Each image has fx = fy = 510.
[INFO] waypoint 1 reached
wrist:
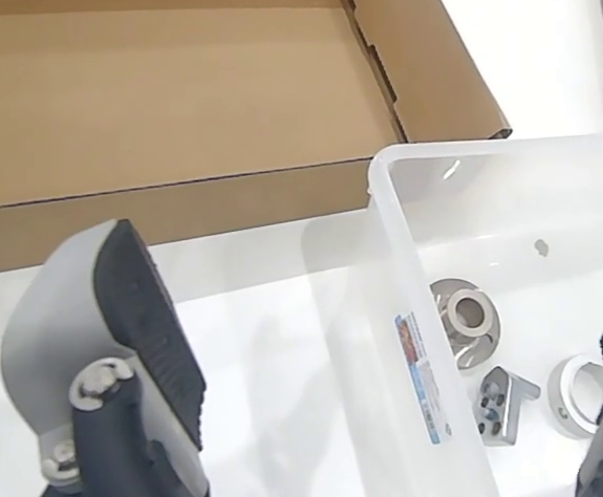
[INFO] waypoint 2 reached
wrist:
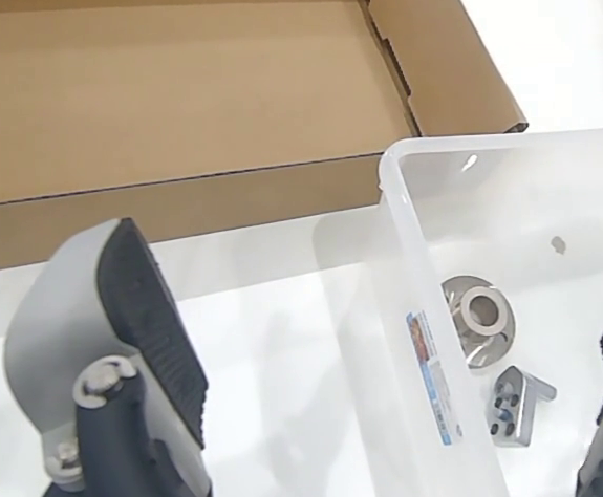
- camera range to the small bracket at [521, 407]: 266 mm.
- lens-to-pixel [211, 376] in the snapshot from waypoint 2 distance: 266 mm.
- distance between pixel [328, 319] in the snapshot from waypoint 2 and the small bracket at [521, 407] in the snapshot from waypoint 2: 117 mm.
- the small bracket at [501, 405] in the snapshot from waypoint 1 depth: 275 mm.
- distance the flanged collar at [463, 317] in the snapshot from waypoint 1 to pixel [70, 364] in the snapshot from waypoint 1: 246 mm.
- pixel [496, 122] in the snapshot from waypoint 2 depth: 290 mm.
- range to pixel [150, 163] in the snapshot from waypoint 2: 315 mm.
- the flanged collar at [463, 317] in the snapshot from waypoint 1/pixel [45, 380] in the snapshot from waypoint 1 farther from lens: The flanged collar at [463, 317] in the snapshot from waypoint 1.
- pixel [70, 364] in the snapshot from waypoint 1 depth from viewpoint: 91 mm.
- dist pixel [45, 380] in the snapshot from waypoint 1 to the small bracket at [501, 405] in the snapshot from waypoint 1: 251 mm.
